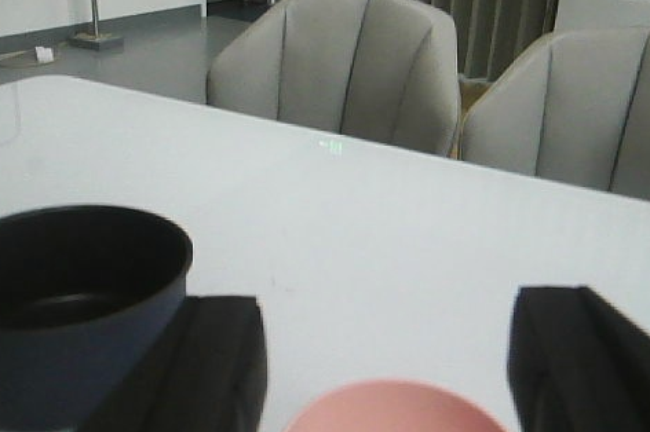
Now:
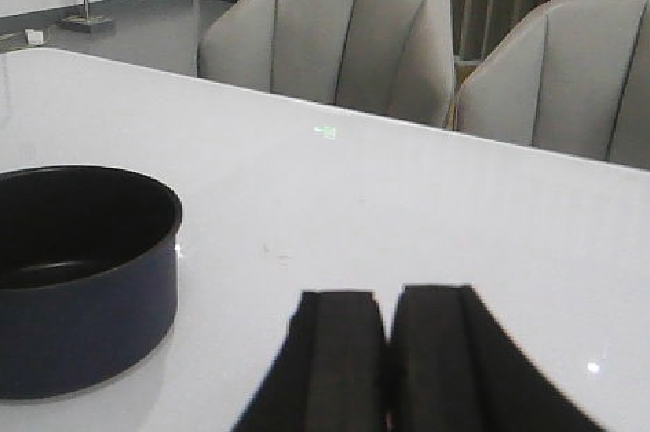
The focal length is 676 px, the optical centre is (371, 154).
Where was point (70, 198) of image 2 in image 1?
[84, 236]
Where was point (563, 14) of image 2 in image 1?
[567, 45]
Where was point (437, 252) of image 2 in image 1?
[441, 287]
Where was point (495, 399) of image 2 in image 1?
on the gripper
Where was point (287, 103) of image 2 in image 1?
[294, 133]
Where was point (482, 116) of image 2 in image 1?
[486, 144]
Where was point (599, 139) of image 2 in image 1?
[603, 168]
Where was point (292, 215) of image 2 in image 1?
[299, 248]
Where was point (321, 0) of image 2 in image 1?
[328, 28]
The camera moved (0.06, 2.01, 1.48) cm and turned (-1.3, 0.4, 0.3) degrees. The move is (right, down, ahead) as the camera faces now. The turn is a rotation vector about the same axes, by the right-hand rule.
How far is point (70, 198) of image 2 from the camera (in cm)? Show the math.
Match in image 1: (84, 236)
Lens distortion: small
With the camera's turn undone = (84, 236) rotated by (1.3, -0.4, -0.3) degrees = (80, 222)
Disparity in y = 222 - 198 = 24 px
Pixels from centre = 222 - 154 = 68 px
Depth = (focal length * move down - pixels from centre * move ahead) / disparity = (676 * 2.01 - 68 * 1.48) / 24 = (1358.76 - 100.64) / 24 = 1258.12 / 24 = 52.4 cm
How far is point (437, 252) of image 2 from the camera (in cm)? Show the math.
Match in image 1: (441, 287)
Lens distortion: small
With the camera's turn undone = (441, 287) rotated by (1.3, -0.4, -0.3) degrees = (437, 271)
Disparity in y = 271 - 252 = 19 px
Pixels from centre = 271 - 154 = 117 px
Depth = (focal length * move down - pixels from centre * move ahead) / disparity = (676 * 2.01 - 117 * 1.48) / 19 = (1358.76 - 173.16) / 19 = 1185.6 / 19 = 62.4 cm
